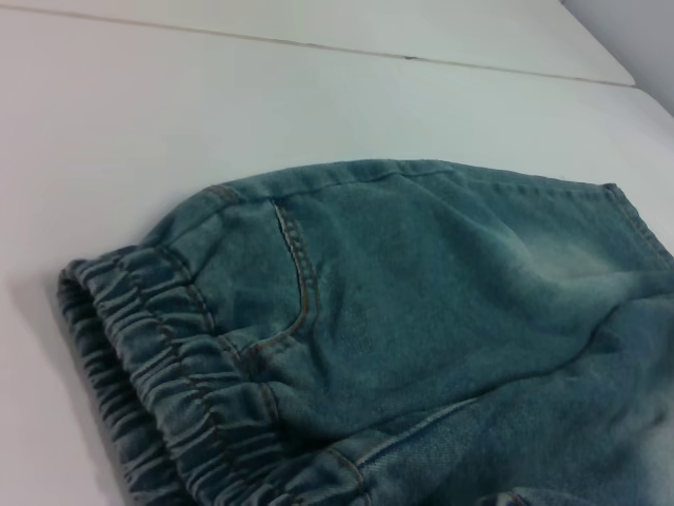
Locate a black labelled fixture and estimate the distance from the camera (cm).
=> black labelled fixture not found
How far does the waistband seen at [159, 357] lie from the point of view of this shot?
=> 23cm
